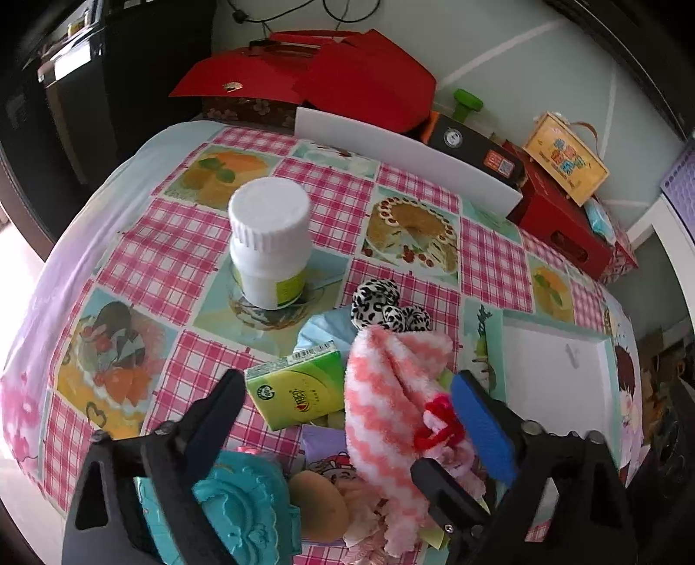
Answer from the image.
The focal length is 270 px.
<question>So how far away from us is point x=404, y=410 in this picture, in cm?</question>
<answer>14.3 centimeters</answer>
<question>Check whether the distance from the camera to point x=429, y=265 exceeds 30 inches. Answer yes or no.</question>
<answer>No</answer>
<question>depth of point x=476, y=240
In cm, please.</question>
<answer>31.8 centimeters</answer>
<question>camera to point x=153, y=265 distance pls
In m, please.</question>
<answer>0.208 meters</answer>
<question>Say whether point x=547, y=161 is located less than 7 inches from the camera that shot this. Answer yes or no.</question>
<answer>No</answer>
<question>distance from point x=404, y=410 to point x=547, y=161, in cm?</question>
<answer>65.2 centimeters</answer>
